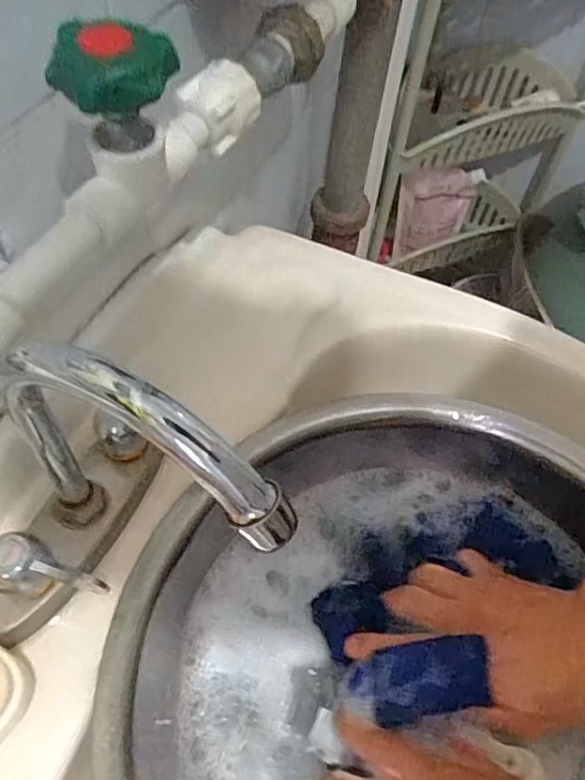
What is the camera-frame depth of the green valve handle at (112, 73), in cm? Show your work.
Edge pixels: (45, 69), (180, 69)
Actual size parallel to the image plane ≈ 5.8 cm
Size in pixels = 180 - 45 = 135 px
Focal length ≈ 580 px
Depth = focal length × actual size / size in pixels = 580 × 5.8 / 135 = 24.9 cm
